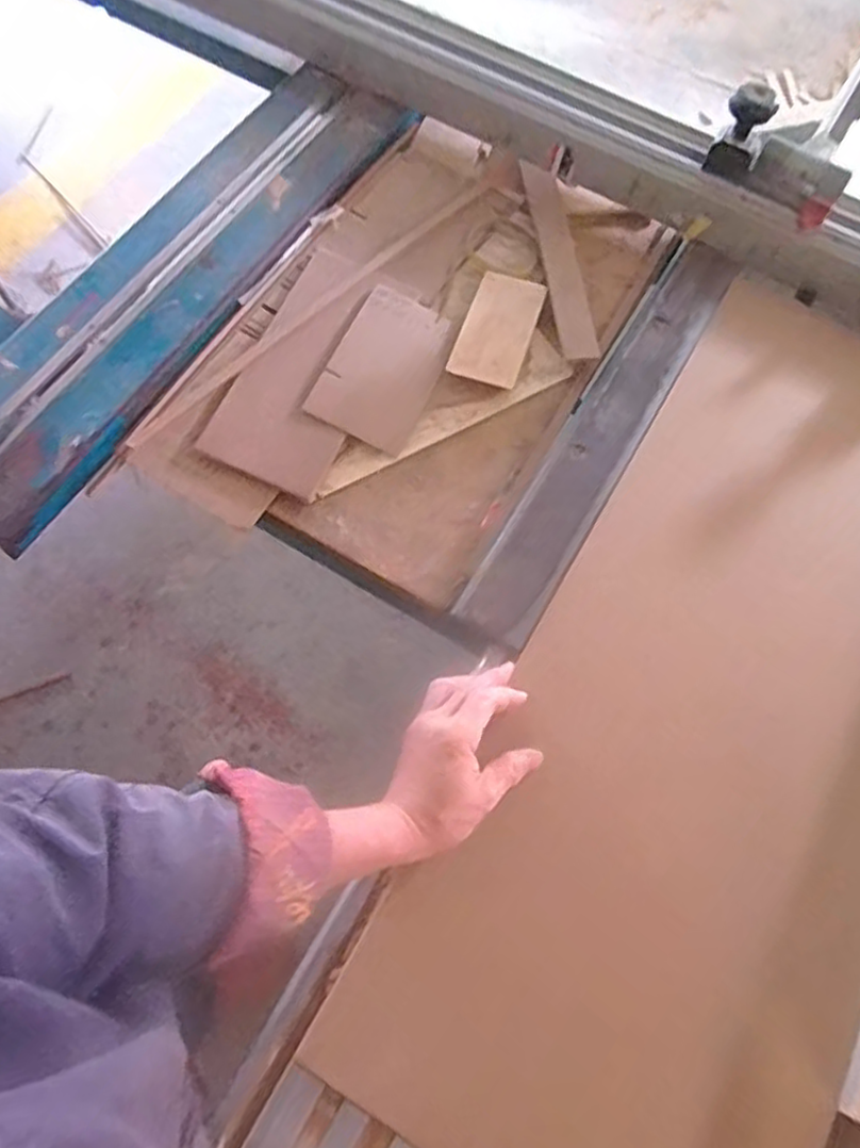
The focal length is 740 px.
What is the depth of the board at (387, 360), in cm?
75.3
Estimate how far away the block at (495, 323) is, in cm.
77.6
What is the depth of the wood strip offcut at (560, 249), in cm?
82.3
